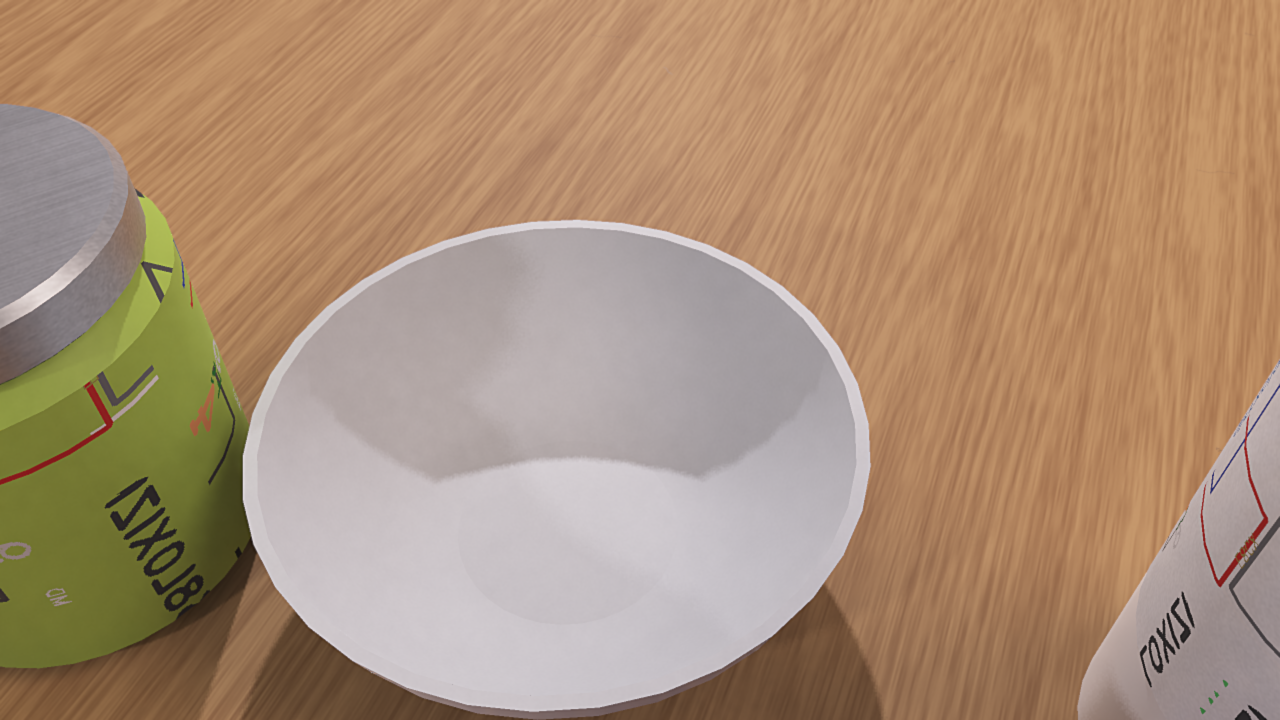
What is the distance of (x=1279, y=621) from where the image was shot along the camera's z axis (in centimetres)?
17.1

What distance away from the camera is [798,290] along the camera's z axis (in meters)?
0.34

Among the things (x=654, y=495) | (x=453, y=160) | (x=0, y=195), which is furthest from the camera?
(x=453, y=160)

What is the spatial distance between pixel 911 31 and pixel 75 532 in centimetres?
36.0

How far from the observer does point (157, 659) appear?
257 mm

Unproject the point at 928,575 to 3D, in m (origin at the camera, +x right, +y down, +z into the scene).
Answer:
(0.072, 0.054, 0.273)

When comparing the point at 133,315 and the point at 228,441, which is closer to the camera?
the point at 133,315

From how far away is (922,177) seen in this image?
38.2cm

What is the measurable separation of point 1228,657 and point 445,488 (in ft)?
0.59

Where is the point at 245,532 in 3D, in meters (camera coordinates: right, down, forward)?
(-0.097, 0.042, 0.270)

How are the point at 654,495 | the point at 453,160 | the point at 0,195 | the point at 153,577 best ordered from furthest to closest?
1. the point at 453,160
2. the point at 654,495
3. the point at 153,577
4. the point at 0,195

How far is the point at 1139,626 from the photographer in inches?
8.53

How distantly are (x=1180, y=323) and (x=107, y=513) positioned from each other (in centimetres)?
29.7

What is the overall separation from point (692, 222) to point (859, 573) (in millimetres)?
140

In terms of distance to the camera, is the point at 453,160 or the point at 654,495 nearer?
the point at 654,495

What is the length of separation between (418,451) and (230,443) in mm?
48

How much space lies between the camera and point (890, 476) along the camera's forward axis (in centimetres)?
29.4

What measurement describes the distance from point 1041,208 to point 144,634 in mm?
299

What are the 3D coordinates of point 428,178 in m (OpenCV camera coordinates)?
(-0.073, -0.063, 0.381)

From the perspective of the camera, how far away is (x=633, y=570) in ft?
0.88

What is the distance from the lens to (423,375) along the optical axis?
0.954 feet

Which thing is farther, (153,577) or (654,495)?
(654,495)

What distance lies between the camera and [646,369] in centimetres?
30.0
